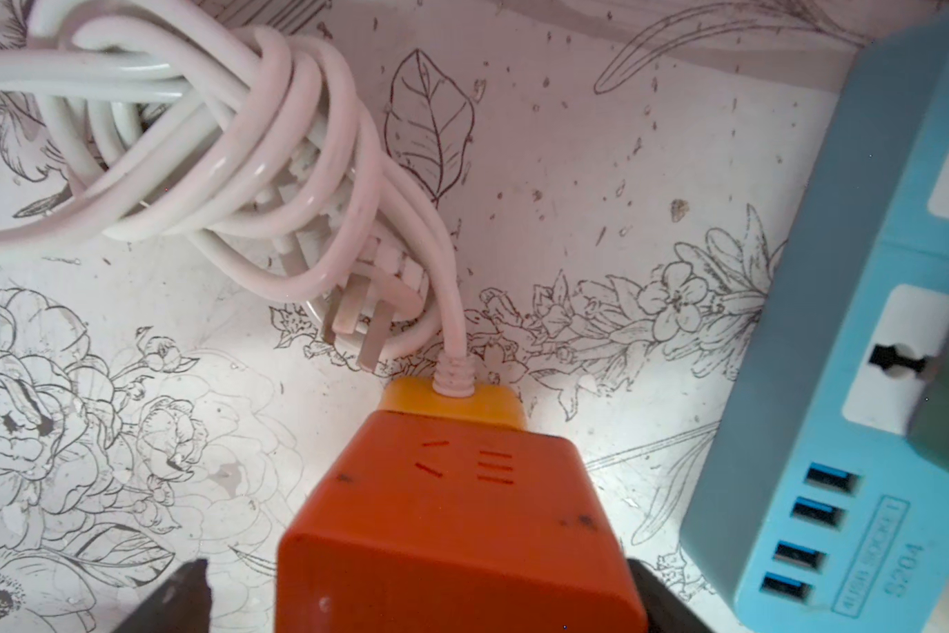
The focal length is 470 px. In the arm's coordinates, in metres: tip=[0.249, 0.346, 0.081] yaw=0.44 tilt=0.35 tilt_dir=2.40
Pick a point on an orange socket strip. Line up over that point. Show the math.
Orange socket strip: at (462, 624)
Where the gripper would land: (409, 589)
Offset right in the picture ≈ 0.011 m
Offset up in the picture ≈ 0.010 m (measured parallel to the ground, though from here the point appears below the landing spot)
Picture right, in the arm's axes = (cos(yaw), sin(yaw)) = (cos(0.44), sin(0.44)) = (0.905, 0.426)
Picture up, in the arm's axes = (-sin(yaw), cos(yaw)) = (-0.426, 0.905)
Move = offset right × picture right + offset up × picture up = 0.011 × (0.905, 0.426) + 0.010 × (-0.426, 0.905) = (0.006, 0.014) m
New position = tip + move = (0.249, 0.346) + (0.006, 0.014) = (0.255, 0.360) m
Distance to move = √(0.006² + 0.014²) = 0.015 m
Lined up already (within 0.02 m)? 0.015 < 0.02, so yes
